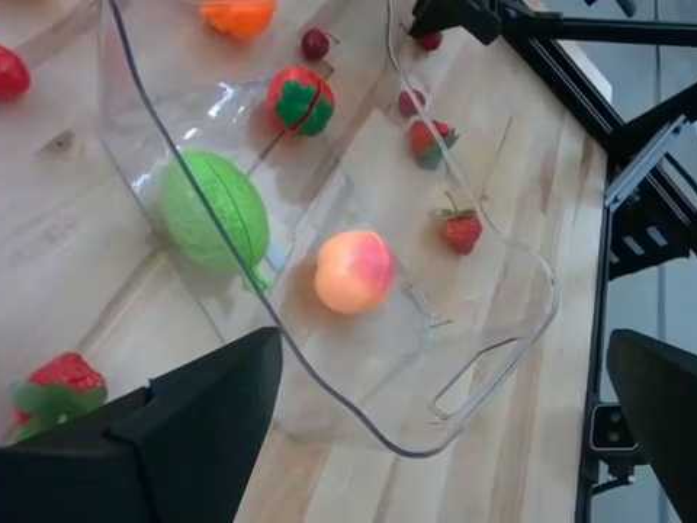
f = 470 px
**Question:** If the strawberry at pixel (x=461, y=220) were slid straight toward the peach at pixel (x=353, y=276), would it move left or right across the image? Return JSON.
**Answer:** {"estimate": "left"}

**Question:** In the unaltered camera image, is the green fruit at pixel (x=228, y=189) to the right or left of the gripper? Return JSON.
**Answer:** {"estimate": "left"}

**Question:** If the arm drove the camera straight at either of the green fruit at pixel (x=228, y=189) or the strawberry at pixel (x=461, y=220) at the same speed, which would leave more time to stop before impact? Return JSON.
**Answer:** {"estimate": "the strawberry"}

**Question:** Which direction, right or left, do you sweep the peach to get it closer to the gripper, as the camera sees it? Return JSON.
**Answer:** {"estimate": "right"}

**Question:** If the green fruit at pixel (x=228, y=189) slid steadily rightward across the picture while the strawberry at pixel (x=461, y=220) stayed put, would their side-to-side gap shrink at first? Return JSON.
**Answer:** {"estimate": "yes"}

